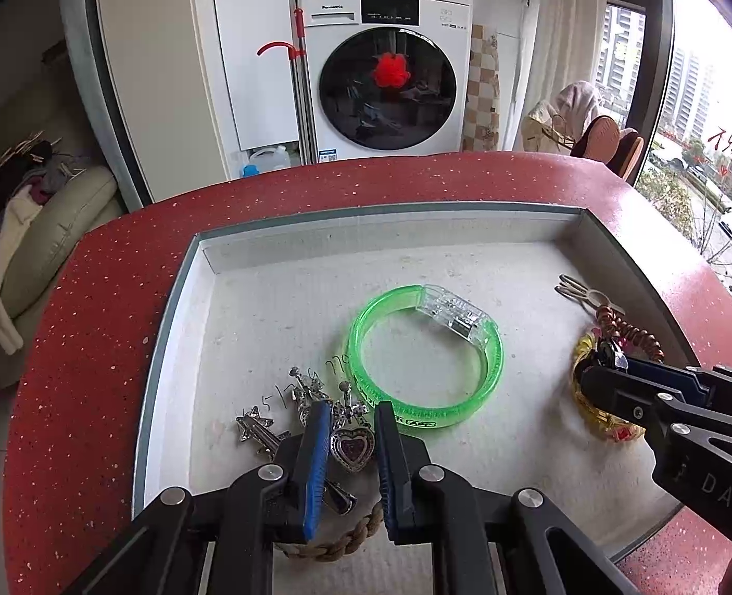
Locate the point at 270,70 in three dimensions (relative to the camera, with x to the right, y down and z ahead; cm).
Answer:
(-30.9, -78.6, 85.9)

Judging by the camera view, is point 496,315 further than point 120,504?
Yes

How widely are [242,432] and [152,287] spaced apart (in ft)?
0.474

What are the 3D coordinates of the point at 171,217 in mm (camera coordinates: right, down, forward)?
(-189, -83, 269)

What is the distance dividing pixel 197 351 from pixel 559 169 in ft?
1.453

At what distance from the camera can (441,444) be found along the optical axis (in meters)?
0.125

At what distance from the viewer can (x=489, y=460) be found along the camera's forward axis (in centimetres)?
11.8

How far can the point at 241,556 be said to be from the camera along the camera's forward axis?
44mm

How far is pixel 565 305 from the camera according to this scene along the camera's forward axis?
181 millimetres

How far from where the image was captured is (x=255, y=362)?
155mm

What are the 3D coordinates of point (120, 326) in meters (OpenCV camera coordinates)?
(-0.172, 0.016, 0.176)

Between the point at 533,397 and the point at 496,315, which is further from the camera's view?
the point at 496,315

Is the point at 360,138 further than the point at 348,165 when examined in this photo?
Yes

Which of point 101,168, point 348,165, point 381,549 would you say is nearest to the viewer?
point 381,549

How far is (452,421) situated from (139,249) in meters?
0.285

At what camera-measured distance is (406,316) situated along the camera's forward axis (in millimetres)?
172

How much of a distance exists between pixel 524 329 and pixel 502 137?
1.405 m

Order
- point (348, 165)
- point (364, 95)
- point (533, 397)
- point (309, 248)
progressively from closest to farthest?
point (533, 397), point (309, 248), point (348, 165), point (364, 95)

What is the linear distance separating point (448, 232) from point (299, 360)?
0.421 ft

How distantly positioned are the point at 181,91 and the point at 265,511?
0.907 meters

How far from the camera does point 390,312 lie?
17.0 centimetres

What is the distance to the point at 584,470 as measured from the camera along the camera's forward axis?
0.361 feet

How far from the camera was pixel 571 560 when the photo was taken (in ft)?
0.135
